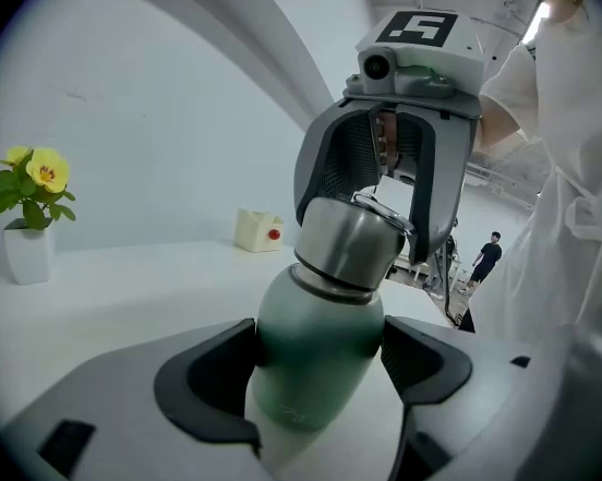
- Can you measure the brushed silver lid at 346,242 to the spot at pixel 302,262?
- ~0.028 meters
- How far is the dull green bottle at 313,372 from me, looking through this camera?
- ~0.082 meters
- What's the depth to the pale yellow box at 251,228?
- ~0.473 meters
- Give me the depth of the spot at pixel 420,245.
- ~0.064 meters
- So how far away from us is the brushed silver lid at 346,242 in this picture?
- ~0.077 meters
- camera to the spot at pixel 302,262 distance pls
- ~0.092 meters
- Can you tell how far the spot at pixel 211,313 is from the camera?
- ~0.183 meters
- Along the viewing direction, how far away is the spot at pixel 378,146?
- ~0.125 meters
